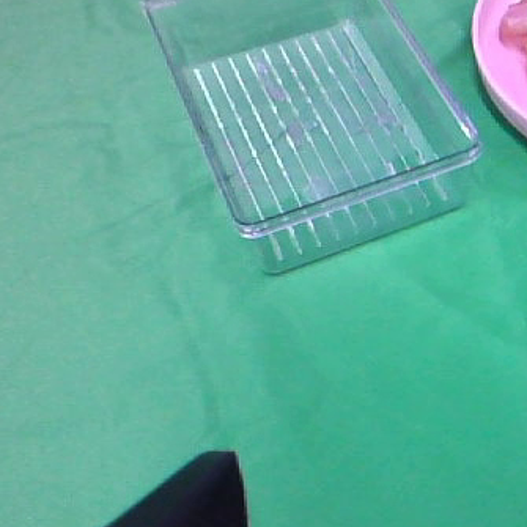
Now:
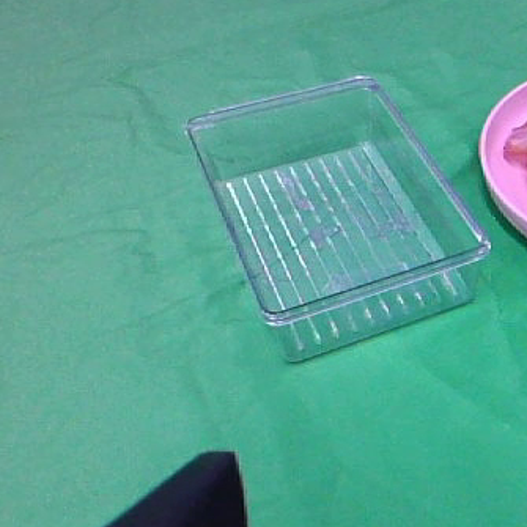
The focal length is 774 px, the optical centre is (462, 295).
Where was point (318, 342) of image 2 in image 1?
[299, 252]
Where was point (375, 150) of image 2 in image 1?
[356, 30]
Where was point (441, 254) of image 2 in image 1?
[430, 153]
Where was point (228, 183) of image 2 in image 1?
[196, 69]
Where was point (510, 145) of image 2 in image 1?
[506, 25]
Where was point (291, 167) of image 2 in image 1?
[264, 50]
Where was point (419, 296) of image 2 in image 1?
[407, 202]
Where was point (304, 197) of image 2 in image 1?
[279, 86]
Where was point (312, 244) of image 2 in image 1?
[289, 141]
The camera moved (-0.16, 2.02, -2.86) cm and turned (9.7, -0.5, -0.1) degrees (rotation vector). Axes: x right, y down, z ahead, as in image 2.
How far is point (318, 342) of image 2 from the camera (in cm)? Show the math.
In image 1: (299, 252)
Lens distortion: small
Without the rotation = (299, 252) rotated by (-9.7, 0.5, 0.1) degrees = (305, 383)
Parallax in y = 383 - 342 = 41 px
Pixels from centre = 383 - 295 = 88 px
Depth = (focal length * move down - pixels from centre * move ahead) / parallax = (774 * 2.02 - 88 * (-2.86)) / 41 = (1563.48 - (-251.68)) / 41 = 1815.16 / 41 = 44.3 cm
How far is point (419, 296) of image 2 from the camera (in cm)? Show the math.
In image 1: (407, 202)
Lens distortion: small
Without the rotation = (407, 202) rotated by (-9.7, 0.5, 0.1) degrees = (414, 333)
Parallax in y = 333 - 296 = 37 px
Pixels from centre = 333 - 295 = 38 px
Depth = (focal length * move down - pixels from centre * move ahead) / parallax = (774 * 2.02 - 38 * (-2.86)) / 37 = (1563.48 - (-108.68)) / 37 = 1672.16 / 37 = 45.2 cm
